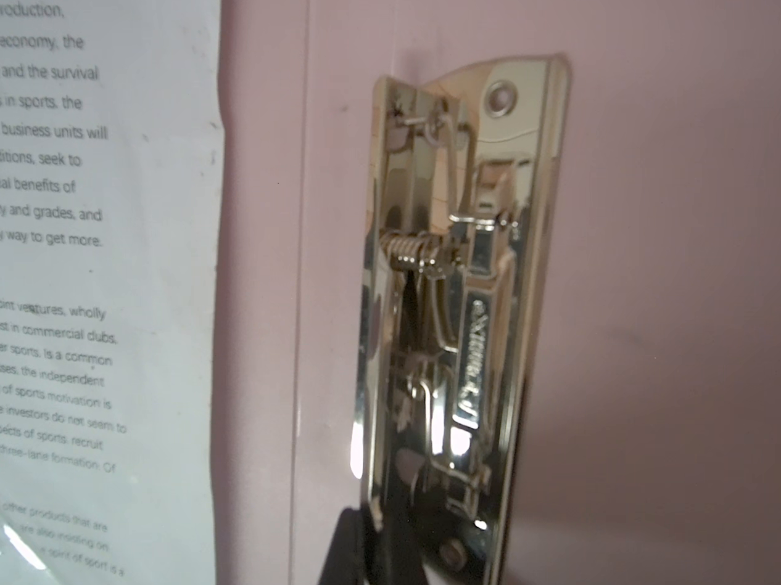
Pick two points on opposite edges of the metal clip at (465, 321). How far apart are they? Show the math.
True size ≈ 3.3 cm
Opposite edges: (360, 311), (532, 329)
Size in the image = sqrt((532 - 360)^2 + (329 - 311)^2) = 173 px
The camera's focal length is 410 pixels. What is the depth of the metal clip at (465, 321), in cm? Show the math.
Depth = focal length * true size / size in the image = 410 * 3.3 / 173 = 7.8 cm
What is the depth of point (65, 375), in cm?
11.8
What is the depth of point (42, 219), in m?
0.11
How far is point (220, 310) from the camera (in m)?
0.11
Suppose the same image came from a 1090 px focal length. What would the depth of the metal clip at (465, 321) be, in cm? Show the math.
Depth = focal length * true size / size in the image = 1090 * 3.3 / 173 = 20.8 cm
